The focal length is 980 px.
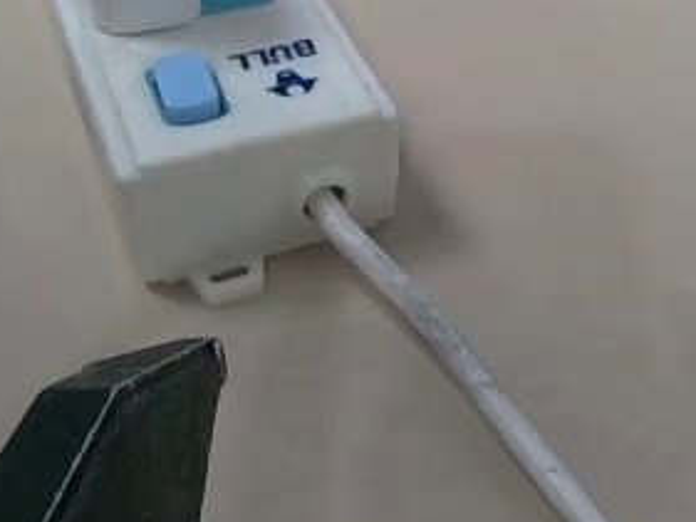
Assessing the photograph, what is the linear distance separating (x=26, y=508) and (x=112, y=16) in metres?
0.13

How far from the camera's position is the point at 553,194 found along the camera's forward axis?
0.20 meters

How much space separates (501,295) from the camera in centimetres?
18.1

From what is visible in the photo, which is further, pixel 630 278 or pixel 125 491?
pixel 630 278

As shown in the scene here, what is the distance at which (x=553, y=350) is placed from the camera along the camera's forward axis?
17.2 cm

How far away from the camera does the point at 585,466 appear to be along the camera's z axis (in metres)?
0.15

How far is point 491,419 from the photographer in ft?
0.51

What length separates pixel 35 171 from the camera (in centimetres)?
20.5

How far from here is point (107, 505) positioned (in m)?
0.07

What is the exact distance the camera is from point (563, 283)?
0.18m

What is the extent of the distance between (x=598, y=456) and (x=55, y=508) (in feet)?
0.36

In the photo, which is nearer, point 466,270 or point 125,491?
point 125,491

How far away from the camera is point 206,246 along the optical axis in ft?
0.57

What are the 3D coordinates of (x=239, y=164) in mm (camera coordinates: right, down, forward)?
(-18, -16, 167)

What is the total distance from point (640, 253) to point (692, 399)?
0.116 ft

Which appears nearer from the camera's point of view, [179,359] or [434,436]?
[179,359]

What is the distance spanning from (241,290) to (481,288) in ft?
0.15

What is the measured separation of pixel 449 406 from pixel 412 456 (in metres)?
0.01

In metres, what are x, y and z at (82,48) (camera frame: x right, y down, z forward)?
(-0.047, -0.038, 0.182)

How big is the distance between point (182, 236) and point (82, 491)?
10.6 centimetres

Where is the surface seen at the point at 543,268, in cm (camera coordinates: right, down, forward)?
(3.8, 0.1, 18.6)
